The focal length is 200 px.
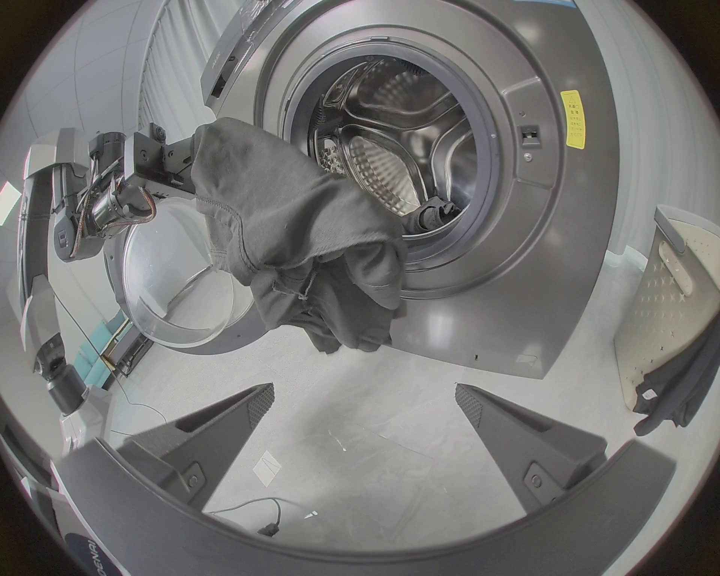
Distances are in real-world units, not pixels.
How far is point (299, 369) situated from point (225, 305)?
0.356 m

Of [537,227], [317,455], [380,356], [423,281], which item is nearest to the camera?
[537,227]

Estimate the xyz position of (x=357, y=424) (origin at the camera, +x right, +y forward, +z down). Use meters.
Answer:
(-0.008, 0.414, 0.332)

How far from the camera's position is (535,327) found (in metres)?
0.245

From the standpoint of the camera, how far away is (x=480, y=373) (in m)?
0.396

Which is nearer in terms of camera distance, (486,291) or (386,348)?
(486,291)

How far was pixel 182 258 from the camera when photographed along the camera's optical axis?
11.55 inches

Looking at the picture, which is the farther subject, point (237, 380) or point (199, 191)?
point (237, 380)

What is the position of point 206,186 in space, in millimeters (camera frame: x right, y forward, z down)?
(-122, 120, -81)

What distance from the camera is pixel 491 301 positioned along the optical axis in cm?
26.8

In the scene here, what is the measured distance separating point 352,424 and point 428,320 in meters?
0.312

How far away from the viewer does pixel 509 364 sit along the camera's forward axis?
0.335 metres

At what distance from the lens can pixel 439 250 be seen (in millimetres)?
264

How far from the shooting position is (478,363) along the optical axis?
0.386 metres

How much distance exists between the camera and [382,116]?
0.390 meters

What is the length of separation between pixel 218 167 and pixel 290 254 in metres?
0.108

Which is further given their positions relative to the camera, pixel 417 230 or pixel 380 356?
pixel 380 356

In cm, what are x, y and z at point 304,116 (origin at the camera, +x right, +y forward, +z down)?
(-8.7, 23.6, -26.5)

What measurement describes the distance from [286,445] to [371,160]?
835 millimetres

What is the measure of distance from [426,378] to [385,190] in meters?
0.535

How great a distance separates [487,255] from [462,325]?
16.3cm

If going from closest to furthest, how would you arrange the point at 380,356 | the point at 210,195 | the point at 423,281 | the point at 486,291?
1. the point at 210,195
2. the point at 486,291
3. the point at 423,281
4. the point at 380,356

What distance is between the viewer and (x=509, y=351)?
1.026 ft
